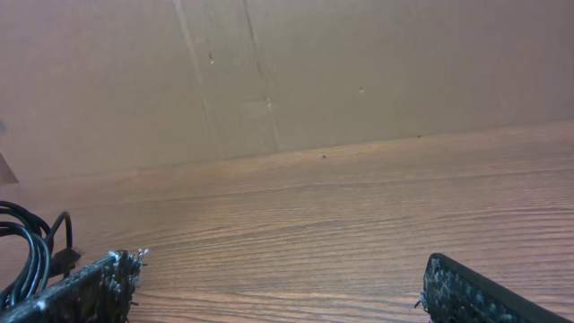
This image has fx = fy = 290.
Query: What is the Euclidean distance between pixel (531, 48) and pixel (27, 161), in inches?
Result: 48.1 in
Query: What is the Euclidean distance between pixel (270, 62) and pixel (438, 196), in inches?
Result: 15.4 in
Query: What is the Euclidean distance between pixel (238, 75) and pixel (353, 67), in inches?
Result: 9.3 in
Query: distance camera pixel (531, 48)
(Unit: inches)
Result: 19.4 in
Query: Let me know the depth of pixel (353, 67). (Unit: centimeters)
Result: 55.9 cm
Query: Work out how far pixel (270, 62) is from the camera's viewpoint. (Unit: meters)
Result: 0.584 m
